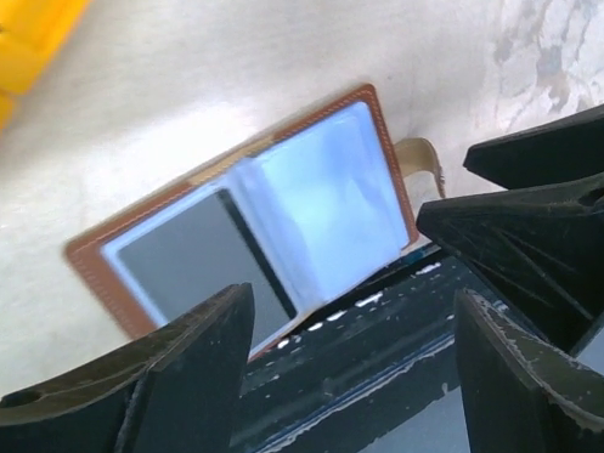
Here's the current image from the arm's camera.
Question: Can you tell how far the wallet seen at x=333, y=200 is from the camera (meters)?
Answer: Looks like 0.268 m.

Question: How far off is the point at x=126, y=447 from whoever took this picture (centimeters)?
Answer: I'd estimate 7.8 cm.

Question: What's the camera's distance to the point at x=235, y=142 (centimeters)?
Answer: Roughly 24.5 cm.

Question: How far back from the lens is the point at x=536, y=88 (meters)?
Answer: 0.318 m.

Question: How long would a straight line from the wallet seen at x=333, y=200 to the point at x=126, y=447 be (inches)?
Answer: Estimated: 7.9 in.

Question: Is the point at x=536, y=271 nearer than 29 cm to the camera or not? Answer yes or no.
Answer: yes

